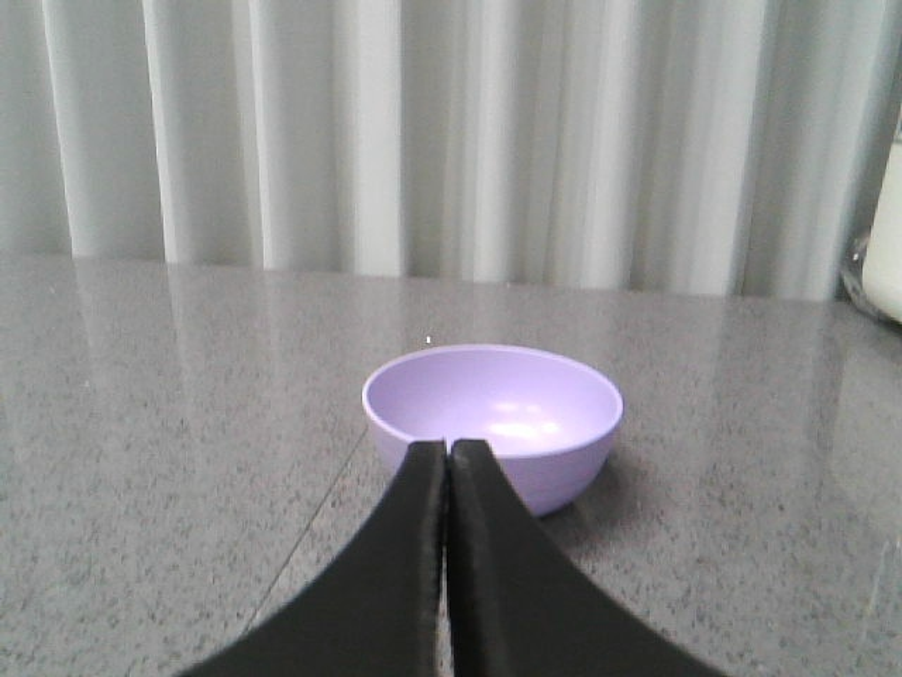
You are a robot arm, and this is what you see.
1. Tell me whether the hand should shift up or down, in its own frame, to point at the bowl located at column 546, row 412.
Move the gripper down.
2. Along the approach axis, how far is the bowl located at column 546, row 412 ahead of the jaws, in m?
Roughly 0.256 m.
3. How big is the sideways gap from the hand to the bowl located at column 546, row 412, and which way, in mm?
Maybe 59 mm to the right.
